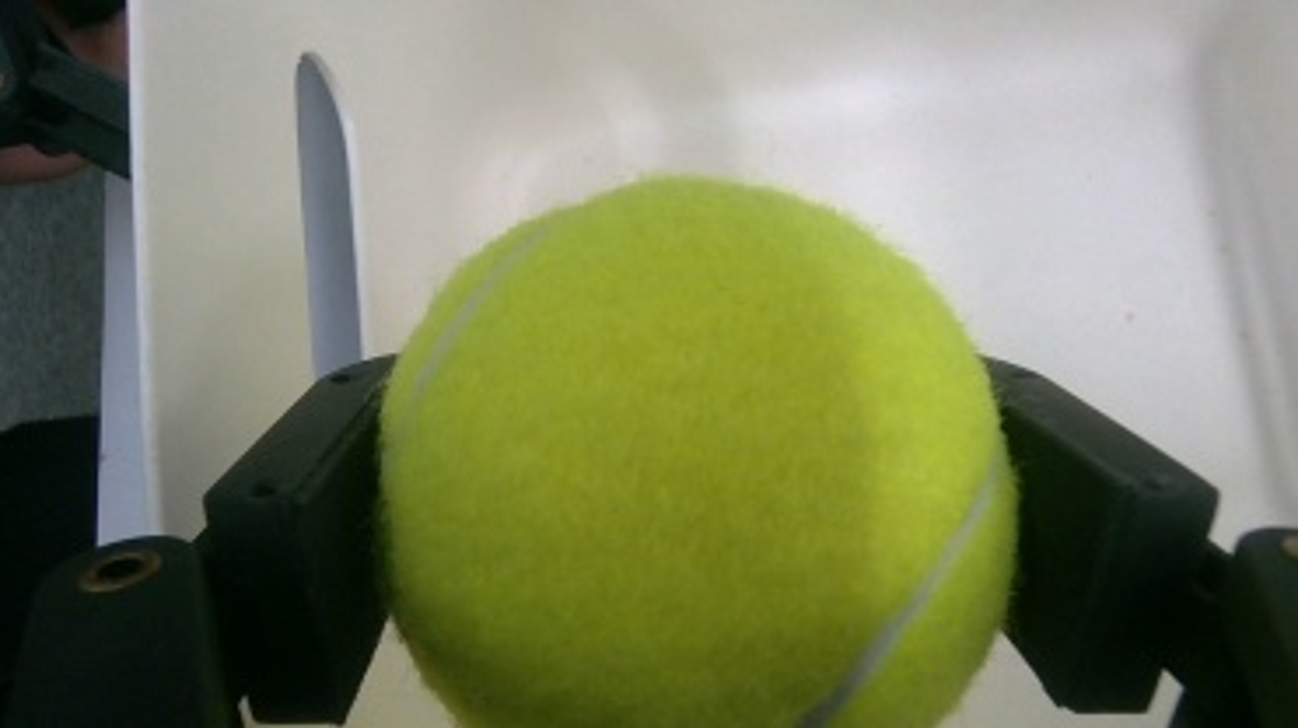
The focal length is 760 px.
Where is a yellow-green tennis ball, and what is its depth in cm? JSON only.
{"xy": [697, 488], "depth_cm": 6.7}
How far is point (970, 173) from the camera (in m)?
0.22
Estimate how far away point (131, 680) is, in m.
0.06
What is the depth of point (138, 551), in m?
0.07
